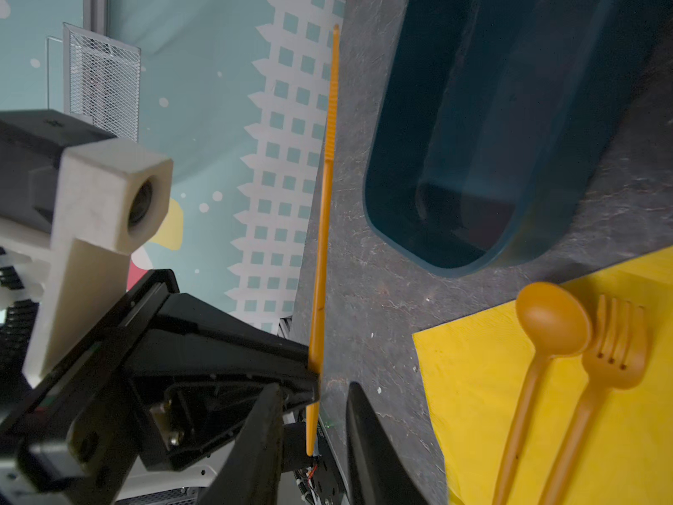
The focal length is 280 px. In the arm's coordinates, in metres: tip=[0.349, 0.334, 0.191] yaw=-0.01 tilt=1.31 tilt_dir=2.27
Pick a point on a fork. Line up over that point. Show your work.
Fork: pixel (613, 358)
Spot straight below the gripper: (597, 381)
Gap right in the picture ~ 0.010 m
Gap up in the picture ~ 0.011 m
Picture right, in the arm's axes = (cos(yaw), sin(yaw)) = (cos(-0.01), sin(-0.01)) = (1.000, -0.010)
Picture up, in the arm's axes = (-sin(yaw), cos(yaw)) = (0.010, 1.000)
Move = gap right * picture right + gap up * picture up = 0.010 * (1.000, -0.010) + 0.011 * (0.010, 1.000) = (0.010, 0.011) m
Target = tip + move = (0.349, 0.334) + (0.010, 0.011) = (0.359, 0.345) m
Distance to move = sqrt(0.010**2 + 0.011**2) = 0.015 m
Already lined up (within 0.02 m)? 0.015 < 0.02, so yes
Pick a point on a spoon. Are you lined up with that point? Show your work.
Spoon: pixel (552, 316)
Spot straight below the gripper: (597, 381)
Gap right in the picture ~ -0.006 m
Gap up in the picture ~ 0.033 m
Picture right, in the arm's axes = (cos(yaw), sin(yaw)) = (cos(-0.01), sin(-0.01)) = (1.000, -0.010)
Picture up, in the arm's axes = (-sin(yaw), cos(yaw)) = (0.010, 1.000)
Move = gap right * picture right + gap up * picture up = -0.006 * (1.000, -0.010) + 0.033 * (0.010, 1.000) = (-0.006, 0.033) m
Target = tip + move = (0.349, 0.334) + (-0.006, 0.033) = (0.343, 0.367) m
Distance to move = sqrt((-0.006)**2 + 0.033**2) = 0.034 m
Lined up (within 0.02 m)? 0.034 >= 0.02, so no
